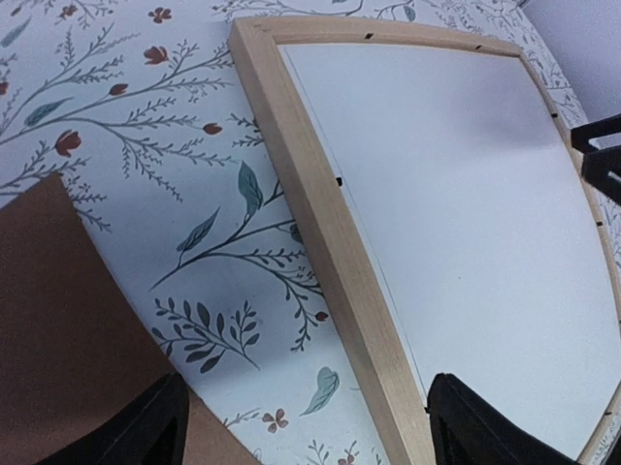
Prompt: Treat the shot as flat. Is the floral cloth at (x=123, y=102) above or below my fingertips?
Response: Above.

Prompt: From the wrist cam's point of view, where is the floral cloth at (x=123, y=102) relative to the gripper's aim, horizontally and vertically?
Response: 102 mm to the left and 83 mm up.

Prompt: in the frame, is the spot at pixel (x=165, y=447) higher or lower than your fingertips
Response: Lower.

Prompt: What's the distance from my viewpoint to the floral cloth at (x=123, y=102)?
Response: About 154 mm.

